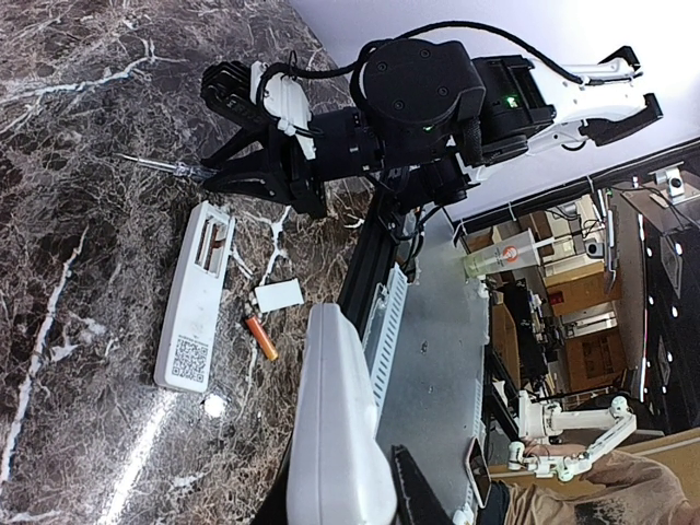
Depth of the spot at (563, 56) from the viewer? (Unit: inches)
22.2 inches

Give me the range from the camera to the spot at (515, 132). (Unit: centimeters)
25.7 centimeters

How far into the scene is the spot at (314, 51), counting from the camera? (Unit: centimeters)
57.4 centimeters

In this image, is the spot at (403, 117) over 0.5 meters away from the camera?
no

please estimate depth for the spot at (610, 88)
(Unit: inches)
11.3 inches

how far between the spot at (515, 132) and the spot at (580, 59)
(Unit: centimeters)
53.7 centimeters

